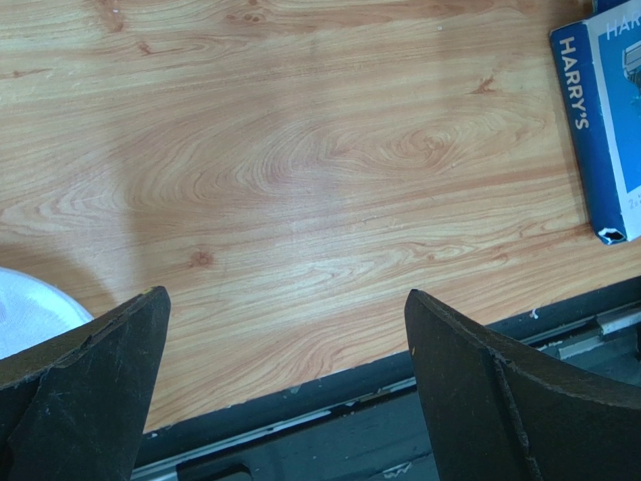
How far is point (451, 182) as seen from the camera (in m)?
0.366

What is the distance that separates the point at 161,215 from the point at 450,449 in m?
0.237

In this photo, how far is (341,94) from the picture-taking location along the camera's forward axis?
0.322m

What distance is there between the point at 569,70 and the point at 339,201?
220 millimetres

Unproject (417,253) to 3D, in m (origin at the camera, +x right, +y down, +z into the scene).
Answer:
(0.079, 0.011, 0.365)

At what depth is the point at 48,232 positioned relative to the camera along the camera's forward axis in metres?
0.266

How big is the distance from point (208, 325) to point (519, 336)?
0.304 meters

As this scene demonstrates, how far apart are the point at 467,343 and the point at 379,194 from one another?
251 millimetres

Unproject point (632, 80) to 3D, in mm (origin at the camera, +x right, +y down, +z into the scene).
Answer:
(254, -131, 375)

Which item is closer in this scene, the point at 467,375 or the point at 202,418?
the point at 467,375

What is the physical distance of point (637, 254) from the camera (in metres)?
0.456

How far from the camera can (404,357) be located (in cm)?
39.1

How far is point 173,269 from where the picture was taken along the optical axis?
297 millimetres

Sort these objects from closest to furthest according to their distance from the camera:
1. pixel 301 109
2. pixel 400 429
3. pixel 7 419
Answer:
pixel 7 419
pixel 301 109
pixel 400 429

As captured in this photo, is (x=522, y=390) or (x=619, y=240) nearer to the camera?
(x=522, y=390)

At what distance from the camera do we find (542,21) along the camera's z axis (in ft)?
1.228

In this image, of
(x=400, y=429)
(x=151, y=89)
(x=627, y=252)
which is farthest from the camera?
(x=627, y=252)

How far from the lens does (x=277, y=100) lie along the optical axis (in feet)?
1.006

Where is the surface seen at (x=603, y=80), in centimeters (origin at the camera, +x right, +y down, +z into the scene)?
(22.3, -12.7, 36.2)

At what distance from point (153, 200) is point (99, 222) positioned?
3.7 cm

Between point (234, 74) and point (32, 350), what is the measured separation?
0.812ft

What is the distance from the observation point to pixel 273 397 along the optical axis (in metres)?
0.350

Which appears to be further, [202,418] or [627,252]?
[627,252]
